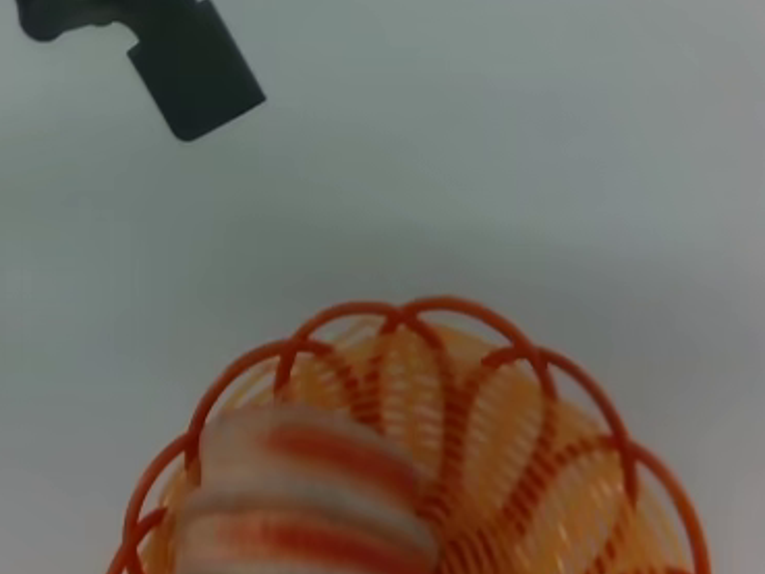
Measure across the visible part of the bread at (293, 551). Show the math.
True size ≈ 5.9 cm
Opposite edges: (175, 551), (438, 551)
Size in the image = 438 − 175 = 263 px
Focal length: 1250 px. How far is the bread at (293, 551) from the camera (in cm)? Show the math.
Depth = focal length × true size ÷ size in the image = 1250 × 5.9 ÷ 263 = 28.0 cm
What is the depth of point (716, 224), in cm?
34.7
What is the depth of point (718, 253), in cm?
34.3
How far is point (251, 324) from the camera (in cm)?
32.8
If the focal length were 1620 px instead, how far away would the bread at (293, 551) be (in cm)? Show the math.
Depth = focal length × true size ÷ size in the image = 1620 × 5.9 ÷ 263 = 36.3 cm
